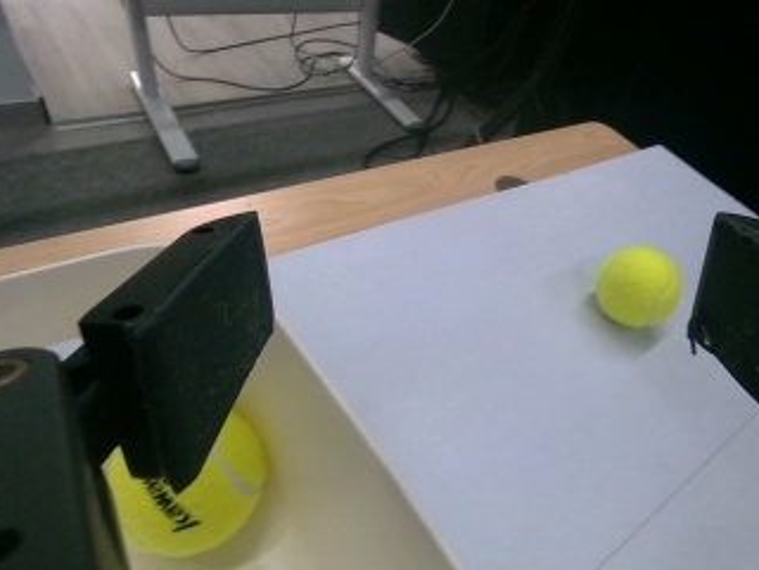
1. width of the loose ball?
Somewhere near 6.6 cm.
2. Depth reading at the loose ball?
It's about 39.3 cm away.
